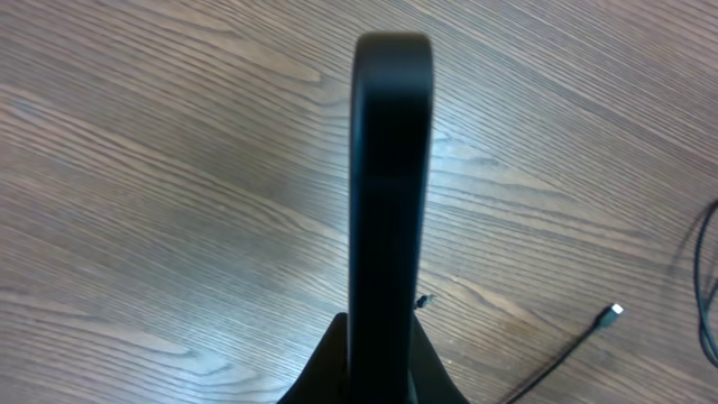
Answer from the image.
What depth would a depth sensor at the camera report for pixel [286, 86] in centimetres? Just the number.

32.5

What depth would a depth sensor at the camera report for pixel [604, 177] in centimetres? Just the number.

36.7

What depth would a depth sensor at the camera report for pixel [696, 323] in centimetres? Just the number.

39.9

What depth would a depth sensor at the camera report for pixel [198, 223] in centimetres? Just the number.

33.1

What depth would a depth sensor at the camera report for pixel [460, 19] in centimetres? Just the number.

33.3

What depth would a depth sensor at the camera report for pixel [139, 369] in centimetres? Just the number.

34.5

